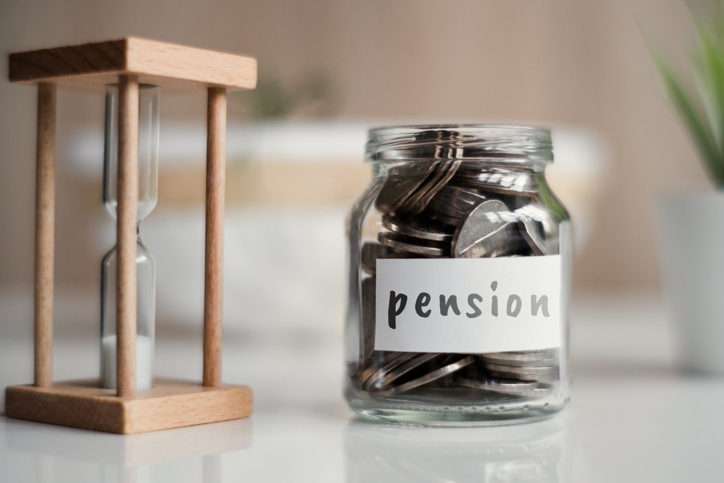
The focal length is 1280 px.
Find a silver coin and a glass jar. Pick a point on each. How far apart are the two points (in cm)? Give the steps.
Silver coin: at (428, 376), depth ≈ 32.8 cm
Glass jar: at (458, 279), depth ≈ 33.3 cm
Gap across the image ≈ 2.6 cm
Depth gap = 33.3 − 32.8 = 0.5 cm
Distance = √(gap across the image² + depth gap²) = √(2.6² + 0.5²) = 2.6 cm
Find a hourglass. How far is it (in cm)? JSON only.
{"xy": [130, 255], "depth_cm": 32.6}
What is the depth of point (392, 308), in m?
0.336
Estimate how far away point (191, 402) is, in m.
0.337
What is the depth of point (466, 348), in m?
0.329
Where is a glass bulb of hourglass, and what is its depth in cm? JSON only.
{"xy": [142, 251], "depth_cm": 35.1}
